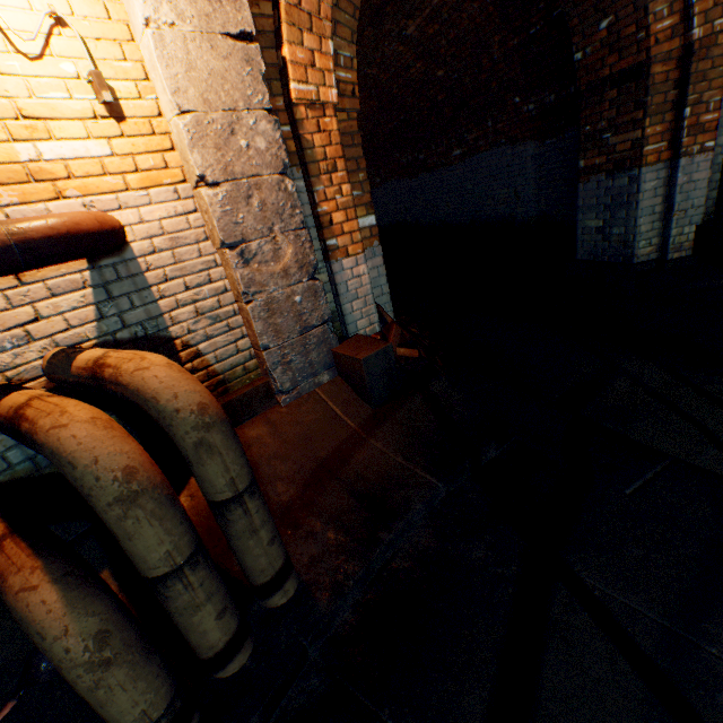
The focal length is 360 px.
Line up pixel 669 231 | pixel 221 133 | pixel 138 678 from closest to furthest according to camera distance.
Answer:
pixel 138 678 → pixel 221 133 → pixel 669 231

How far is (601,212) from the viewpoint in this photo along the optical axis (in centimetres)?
470

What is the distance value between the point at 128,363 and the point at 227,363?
127 cm

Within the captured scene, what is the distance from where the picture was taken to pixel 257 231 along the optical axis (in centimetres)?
251

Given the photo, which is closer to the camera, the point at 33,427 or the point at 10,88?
the point at 33,427

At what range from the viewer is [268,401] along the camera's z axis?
290 centimetres

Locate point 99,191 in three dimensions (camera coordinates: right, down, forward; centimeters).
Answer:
(-148, -96, 205)

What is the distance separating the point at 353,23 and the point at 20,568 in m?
3.84

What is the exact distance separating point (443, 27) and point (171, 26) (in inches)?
241

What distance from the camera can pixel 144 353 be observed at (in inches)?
59.9

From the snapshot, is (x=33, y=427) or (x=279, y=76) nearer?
(x=33, y=427)

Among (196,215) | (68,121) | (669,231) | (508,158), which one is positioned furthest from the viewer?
(508,158)

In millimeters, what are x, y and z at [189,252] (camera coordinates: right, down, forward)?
(-1156, -732, 2426)

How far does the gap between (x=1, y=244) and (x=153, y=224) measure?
88 cm

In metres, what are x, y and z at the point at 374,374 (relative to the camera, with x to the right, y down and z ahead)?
(0.10, 0.10, 2.90)

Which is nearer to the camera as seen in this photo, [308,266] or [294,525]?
[294,525]

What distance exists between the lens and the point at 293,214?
266cm

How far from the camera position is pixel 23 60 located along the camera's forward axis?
5.79ft

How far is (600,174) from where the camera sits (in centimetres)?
455

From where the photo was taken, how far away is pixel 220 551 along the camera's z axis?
6.74 feet

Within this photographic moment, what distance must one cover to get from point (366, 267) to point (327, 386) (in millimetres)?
1124

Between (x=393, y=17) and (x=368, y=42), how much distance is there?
102 cm

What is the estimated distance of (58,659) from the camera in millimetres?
1116
